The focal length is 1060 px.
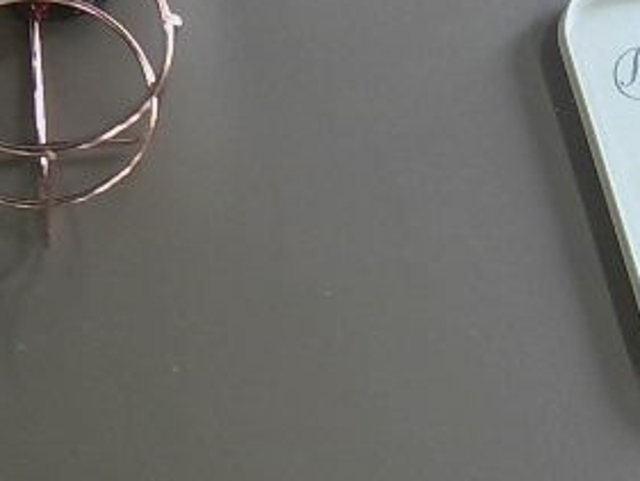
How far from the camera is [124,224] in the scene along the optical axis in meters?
0.449

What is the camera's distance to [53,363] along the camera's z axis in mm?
428

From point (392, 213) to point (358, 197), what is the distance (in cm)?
1.7

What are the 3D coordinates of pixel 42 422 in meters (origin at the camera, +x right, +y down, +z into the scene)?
(-0.110, 0.072, 0.421)

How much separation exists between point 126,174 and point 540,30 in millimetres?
221

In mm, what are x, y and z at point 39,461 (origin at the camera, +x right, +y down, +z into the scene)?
(-110, 86, 417)

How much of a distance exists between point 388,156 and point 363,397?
0.367 ft

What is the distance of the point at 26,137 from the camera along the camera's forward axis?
0.448m

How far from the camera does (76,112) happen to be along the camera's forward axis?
45.5 cm

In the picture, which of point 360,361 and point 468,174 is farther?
point 468,174

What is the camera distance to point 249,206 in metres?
0.465

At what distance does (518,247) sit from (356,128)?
0.307 feet

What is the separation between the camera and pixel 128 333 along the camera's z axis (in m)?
0.438

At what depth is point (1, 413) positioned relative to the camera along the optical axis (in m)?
0.418

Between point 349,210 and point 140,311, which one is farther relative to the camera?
point 349,210

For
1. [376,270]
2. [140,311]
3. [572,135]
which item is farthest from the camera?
[572,135]

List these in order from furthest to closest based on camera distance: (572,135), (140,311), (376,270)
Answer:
(572,135) > (376,270) > (140,311)

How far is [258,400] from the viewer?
0.445 meters

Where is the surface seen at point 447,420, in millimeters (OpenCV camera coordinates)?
(56, 78, 464)

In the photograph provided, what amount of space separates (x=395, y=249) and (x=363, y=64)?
0.090 metres

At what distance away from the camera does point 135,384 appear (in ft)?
1.424

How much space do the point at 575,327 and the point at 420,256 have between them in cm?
8.0

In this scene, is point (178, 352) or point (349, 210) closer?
point (178, 352)
